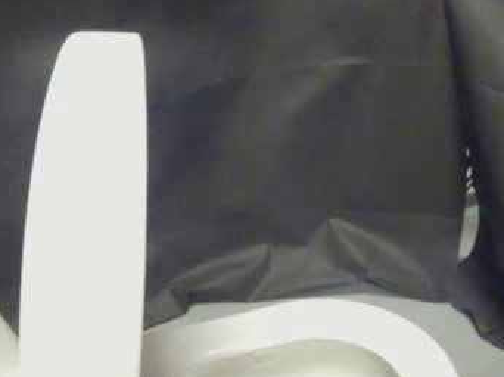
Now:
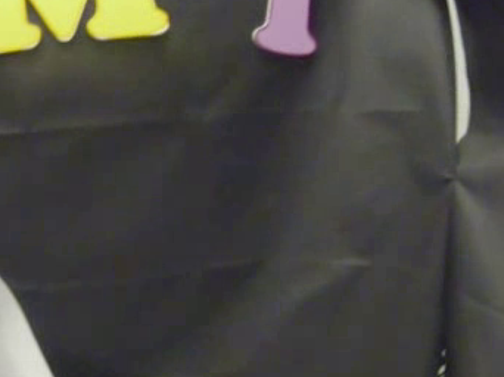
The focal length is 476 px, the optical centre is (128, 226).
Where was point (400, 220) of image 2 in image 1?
[386, 15]
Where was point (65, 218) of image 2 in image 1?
[2, 72]
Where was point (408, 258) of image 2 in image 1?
[405, 57]
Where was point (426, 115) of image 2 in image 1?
out of view
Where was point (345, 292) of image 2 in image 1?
[342, 102]
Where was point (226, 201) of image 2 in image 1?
[184, 16]
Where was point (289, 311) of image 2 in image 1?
[285, 131]
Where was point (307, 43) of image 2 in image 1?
out of view
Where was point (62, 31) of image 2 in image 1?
out of view
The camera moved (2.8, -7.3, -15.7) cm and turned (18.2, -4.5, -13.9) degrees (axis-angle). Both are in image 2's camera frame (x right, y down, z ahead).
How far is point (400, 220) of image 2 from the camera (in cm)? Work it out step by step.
In image 1: (386, 15)
Lens distortion: too large to triangulate
Estimated depth ≈ 95.3 cm
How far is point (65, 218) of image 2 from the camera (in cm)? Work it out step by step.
In image 1: (2, 72)
Lens distortion: too large to triangulate
Estimated depth ≈ 106.1 cm
